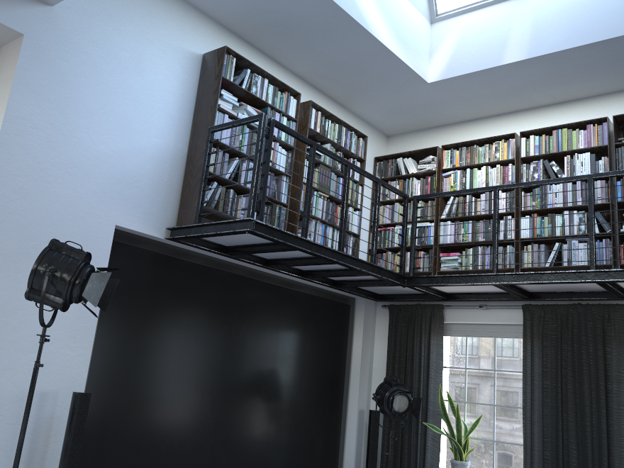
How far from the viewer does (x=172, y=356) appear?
5.21 m

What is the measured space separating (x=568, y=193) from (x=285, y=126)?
2.97 metres

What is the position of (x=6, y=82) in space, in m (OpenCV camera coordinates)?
(-2.08, -1.03, 4.23)

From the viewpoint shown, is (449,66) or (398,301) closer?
(449,66)

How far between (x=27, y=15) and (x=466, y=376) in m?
5.29

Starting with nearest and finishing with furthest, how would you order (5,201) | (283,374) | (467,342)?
(5,201), (283,374), (467,342)

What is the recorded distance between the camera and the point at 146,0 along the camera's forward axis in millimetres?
5082

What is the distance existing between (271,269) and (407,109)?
2558 millimetres

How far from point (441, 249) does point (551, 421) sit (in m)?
2.00

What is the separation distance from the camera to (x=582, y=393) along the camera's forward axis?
5.72 metres

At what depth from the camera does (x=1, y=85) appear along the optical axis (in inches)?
168

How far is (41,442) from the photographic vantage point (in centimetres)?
418

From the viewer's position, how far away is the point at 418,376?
6763mm

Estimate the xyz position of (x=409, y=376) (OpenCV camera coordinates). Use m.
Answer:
(1.05, 1.52, 6.83)

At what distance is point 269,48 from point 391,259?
2.71 meters

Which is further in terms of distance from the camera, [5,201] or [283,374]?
[283,374]

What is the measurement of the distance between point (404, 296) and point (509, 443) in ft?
6.06

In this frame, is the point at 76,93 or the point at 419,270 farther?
the point at 419,270

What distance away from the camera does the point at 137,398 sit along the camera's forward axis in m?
4.92

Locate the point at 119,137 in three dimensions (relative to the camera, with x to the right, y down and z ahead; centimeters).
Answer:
(-148, -74, 480)

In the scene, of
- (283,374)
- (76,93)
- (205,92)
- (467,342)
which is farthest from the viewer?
(467,342)

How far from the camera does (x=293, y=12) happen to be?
543cm

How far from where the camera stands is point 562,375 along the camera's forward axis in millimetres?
5899
